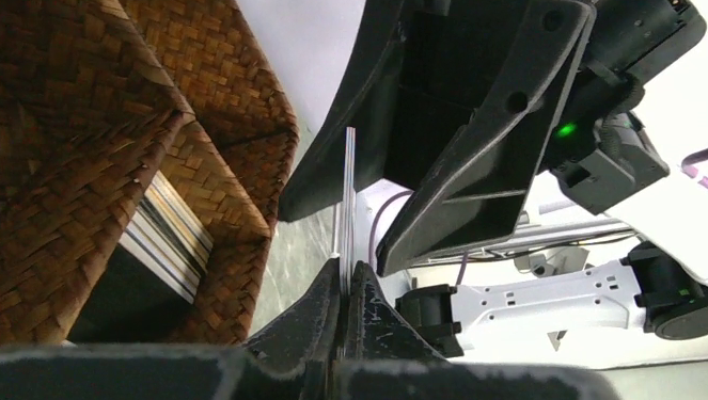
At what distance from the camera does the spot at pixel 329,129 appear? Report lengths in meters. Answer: Its depth is about 0.193 meters.
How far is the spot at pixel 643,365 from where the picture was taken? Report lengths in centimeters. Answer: Its depth is about 254.4 centimeters.
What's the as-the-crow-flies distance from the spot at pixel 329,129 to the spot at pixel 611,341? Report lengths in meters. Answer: It's about 2.582 meters.
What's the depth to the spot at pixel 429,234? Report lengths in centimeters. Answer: The depth is 17.4 centimeters.
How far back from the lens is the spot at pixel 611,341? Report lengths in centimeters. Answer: 227.3 centimeters.
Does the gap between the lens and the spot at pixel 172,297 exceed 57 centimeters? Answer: Nope.
